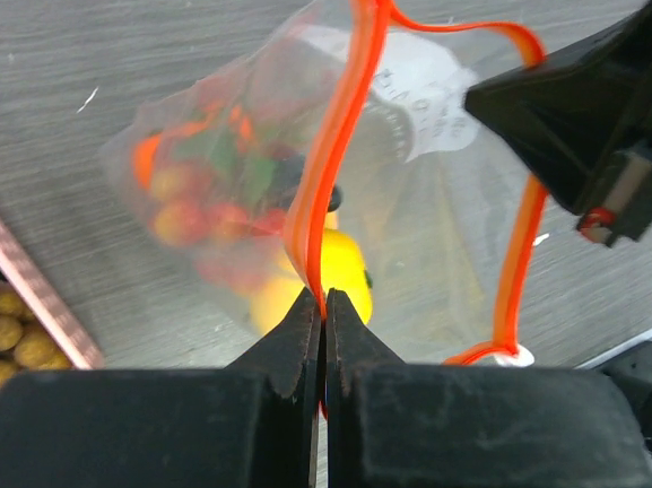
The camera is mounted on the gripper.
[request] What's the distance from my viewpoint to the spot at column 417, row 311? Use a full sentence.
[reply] From where the picture was taken, the spot at column 417, row 311 is about 42.4 cm away.
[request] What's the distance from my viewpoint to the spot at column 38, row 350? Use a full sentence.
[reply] From where the picture was taken, the spot at column 38, row 350 is about 27.4 cm away.
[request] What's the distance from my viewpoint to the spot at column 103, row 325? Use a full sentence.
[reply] From where the picture was taken, the spot at column 103, row 325 is about 33.8 cm away.
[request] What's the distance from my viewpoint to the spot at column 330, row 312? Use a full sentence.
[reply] From where the picture was taken, the spot at column 330, row 312 is about 11.6 cm away.
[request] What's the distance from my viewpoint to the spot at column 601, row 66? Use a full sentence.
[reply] From where the picture was taken, the spot at column 601, row 66 is about 14.6 cm away.
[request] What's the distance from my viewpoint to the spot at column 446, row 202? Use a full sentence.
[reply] From where the picture was taken, the spot at column 446, row 202 is about 43.2 cm away.
